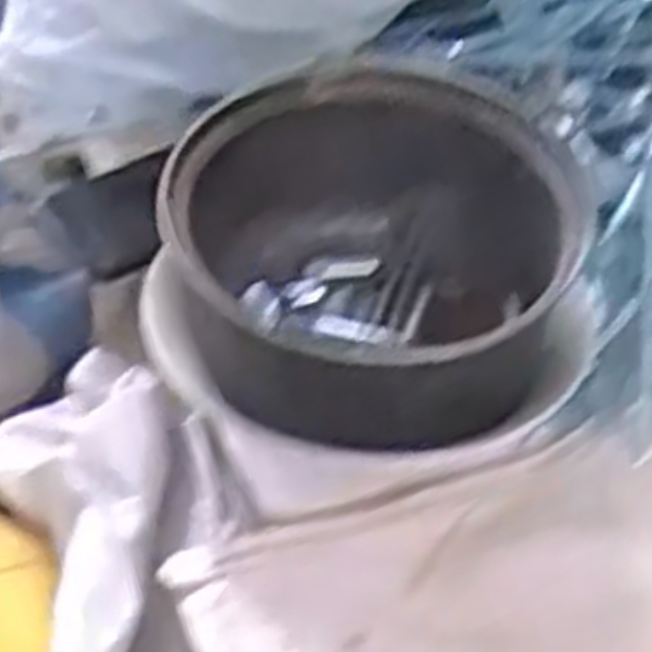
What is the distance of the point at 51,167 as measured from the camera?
78.3cm

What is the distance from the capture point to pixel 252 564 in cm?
52.8

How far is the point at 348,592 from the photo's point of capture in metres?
0.522

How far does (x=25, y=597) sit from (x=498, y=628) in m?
0.264

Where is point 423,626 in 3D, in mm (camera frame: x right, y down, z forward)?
(37, 114, 509)

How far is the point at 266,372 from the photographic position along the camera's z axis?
509mm

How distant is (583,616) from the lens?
0.517m

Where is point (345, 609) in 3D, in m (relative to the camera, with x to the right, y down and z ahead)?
(0.008, 0.108, 0.514)

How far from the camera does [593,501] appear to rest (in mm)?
556

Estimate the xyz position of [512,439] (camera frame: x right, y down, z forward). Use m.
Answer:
(0.083, 0.050, 0.594)

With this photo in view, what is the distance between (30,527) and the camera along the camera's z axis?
72.9 cm

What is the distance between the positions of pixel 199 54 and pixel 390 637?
1.145 ft

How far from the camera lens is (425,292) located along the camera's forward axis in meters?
0.616

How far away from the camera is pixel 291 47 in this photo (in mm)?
718

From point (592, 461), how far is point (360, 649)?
13.9 centimetres

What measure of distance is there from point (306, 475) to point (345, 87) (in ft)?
0.560
